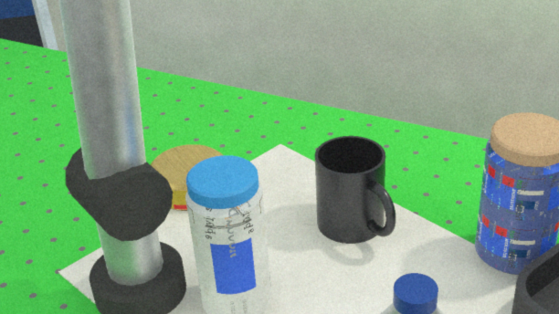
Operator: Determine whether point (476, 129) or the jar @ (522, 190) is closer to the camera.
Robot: The jar @ (522, 190) is closest.
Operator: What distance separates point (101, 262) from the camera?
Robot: Depth: 29.0 inches.
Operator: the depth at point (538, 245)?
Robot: Roughly 28.0 inches.
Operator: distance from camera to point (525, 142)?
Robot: Maybe 26.5 inches.
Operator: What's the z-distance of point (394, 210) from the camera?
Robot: The camera is 29.0 inches from point (394, 210).
